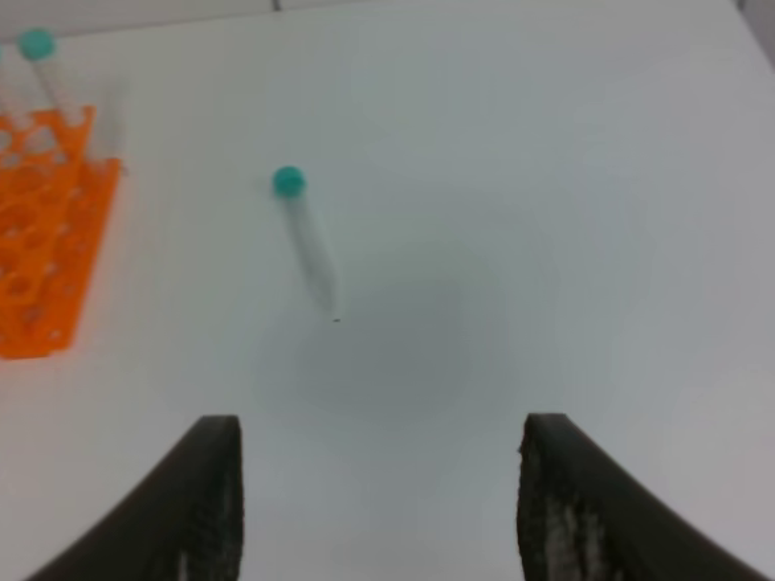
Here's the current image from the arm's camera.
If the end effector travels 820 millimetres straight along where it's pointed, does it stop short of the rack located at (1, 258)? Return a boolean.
False

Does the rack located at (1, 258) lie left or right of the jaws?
Left

